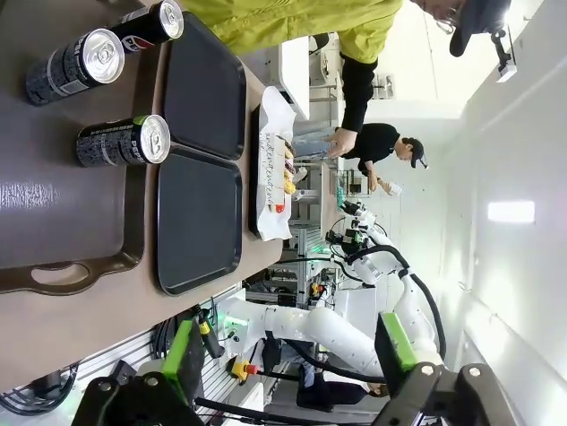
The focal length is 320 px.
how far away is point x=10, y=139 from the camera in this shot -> Approx. 24.1 cm.
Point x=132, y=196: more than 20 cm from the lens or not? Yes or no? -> Yes.
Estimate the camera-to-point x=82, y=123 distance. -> Approx. 34.0 cm.
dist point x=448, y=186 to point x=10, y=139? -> Approx. 535.8 cm.
